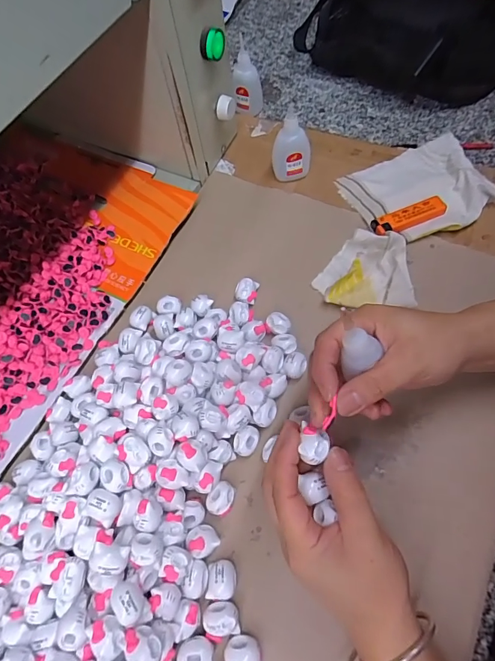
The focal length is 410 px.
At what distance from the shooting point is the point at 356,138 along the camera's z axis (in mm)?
539

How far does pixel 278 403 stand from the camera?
38.3 cm

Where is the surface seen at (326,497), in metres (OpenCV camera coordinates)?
(0.053, 0.113, 0.280)

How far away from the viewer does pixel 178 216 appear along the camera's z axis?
471mm

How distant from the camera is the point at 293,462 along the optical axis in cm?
27.1

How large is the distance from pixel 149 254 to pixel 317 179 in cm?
22.7

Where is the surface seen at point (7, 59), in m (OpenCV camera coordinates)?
(-0.143, -0.162, 0.235)

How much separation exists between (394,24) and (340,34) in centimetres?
7.5

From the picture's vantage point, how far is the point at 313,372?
0.28m

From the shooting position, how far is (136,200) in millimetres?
488

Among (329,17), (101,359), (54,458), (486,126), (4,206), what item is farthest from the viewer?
(329,17)

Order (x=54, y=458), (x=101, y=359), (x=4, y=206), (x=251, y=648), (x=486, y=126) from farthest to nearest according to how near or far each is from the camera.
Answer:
(x=486, y=126) → (x=4, y=206) → (x=101, y=359) → (x=54, y=458) → (x=251, y=648)

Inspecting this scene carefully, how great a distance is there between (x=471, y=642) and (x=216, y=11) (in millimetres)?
576

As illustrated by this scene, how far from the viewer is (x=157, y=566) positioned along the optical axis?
0.30 meters

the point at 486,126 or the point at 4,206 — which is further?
the point at 486,126

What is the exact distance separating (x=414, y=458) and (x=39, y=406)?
346 millimetres

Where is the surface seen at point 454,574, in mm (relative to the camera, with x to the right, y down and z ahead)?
(159, 187, 323)

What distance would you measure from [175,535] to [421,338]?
23.0cm

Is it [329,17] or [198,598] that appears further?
[329,17]

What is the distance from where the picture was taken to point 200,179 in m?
0.51

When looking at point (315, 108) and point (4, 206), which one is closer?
point (4, 206)

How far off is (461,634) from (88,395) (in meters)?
0.35

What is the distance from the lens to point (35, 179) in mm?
504
